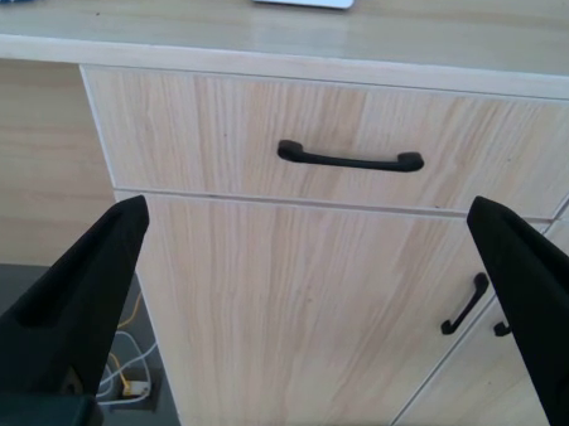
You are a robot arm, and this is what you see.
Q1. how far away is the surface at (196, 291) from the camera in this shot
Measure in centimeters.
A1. 54.4 cm

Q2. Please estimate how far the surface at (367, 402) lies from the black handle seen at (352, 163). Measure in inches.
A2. 22.3 in

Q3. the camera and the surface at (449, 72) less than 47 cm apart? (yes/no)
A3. yes

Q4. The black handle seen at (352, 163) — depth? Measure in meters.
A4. 0.375 m

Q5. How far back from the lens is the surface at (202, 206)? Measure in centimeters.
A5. 43.8 cm

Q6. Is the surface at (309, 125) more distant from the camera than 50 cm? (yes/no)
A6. no

